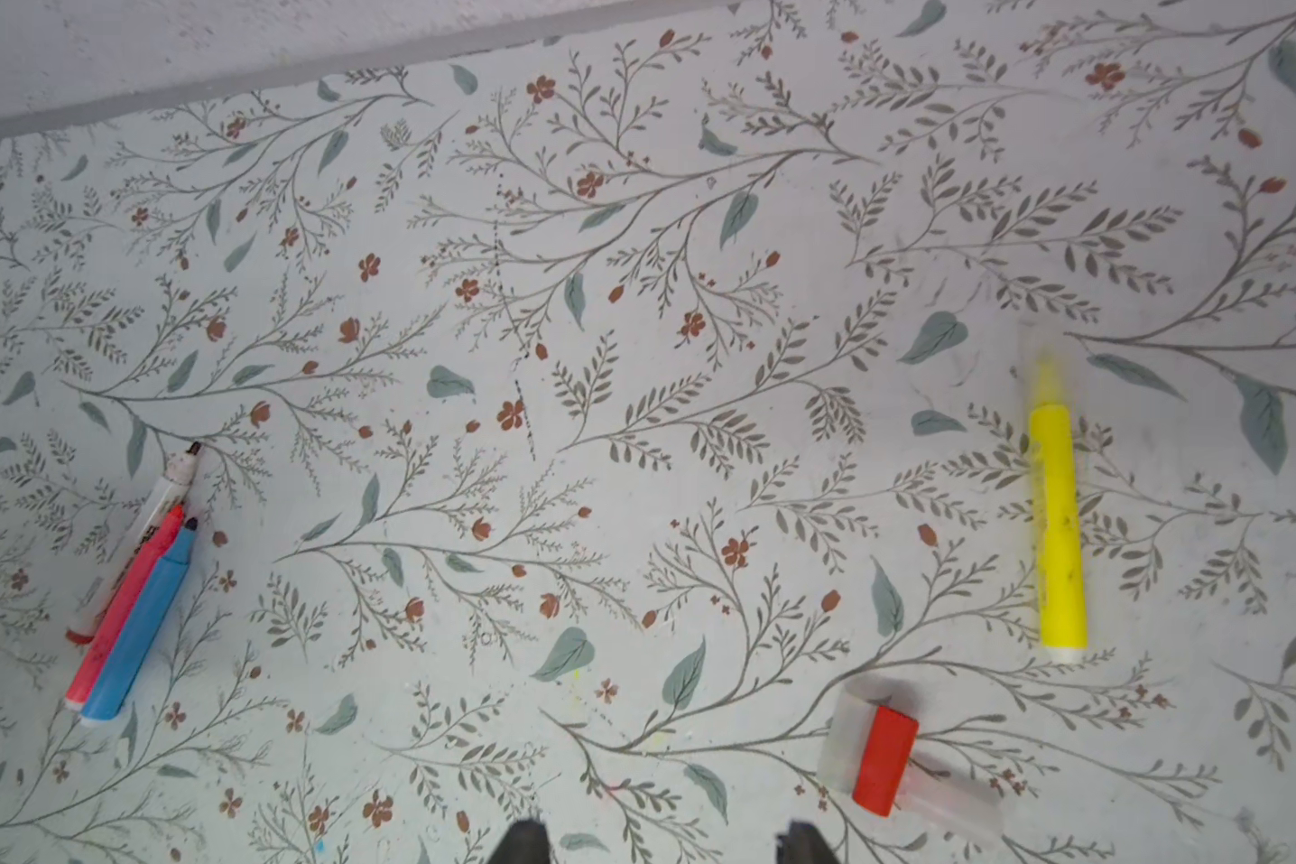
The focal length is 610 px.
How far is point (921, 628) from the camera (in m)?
0.261
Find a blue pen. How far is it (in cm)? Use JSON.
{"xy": [167, 577], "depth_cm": 35.5}
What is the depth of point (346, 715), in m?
0.320
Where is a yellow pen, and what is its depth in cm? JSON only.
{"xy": [1063, 633], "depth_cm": 23.6}
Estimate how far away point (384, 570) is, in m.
0.331
